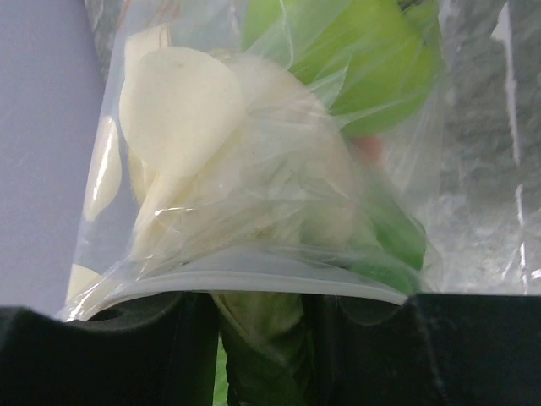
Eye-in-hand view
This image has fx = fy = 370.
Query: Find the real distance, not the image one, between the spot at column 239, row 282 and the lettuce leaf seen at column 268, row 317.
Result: 1.4 cm
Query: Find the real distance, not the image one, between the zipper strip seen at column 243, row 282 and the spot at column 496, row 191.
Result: 22.4 cm
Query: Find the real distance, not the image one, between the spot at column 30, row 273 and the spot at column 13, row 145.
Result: 16.7 cm
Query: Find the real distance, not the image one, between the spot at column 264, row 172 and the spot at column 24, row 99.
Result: 52.0 cm
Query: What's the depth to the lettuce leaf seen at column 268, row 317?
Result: 9.9 cm
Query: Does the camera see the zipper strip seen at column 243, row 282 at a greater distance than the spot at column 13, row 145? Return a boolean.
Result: False
